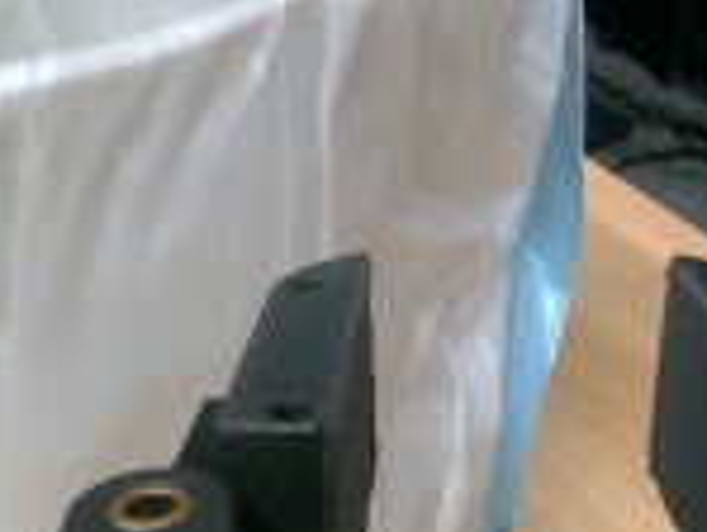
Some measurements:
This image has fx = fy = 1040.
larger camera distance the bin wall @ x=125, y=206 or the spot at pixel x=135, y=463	The spot at pixel x=135, y=463.
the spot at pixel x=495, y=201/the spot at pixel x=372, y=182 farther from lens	The spot at pixel x=495, y=201.
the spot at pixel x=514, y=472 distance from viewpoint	27.2 cm.
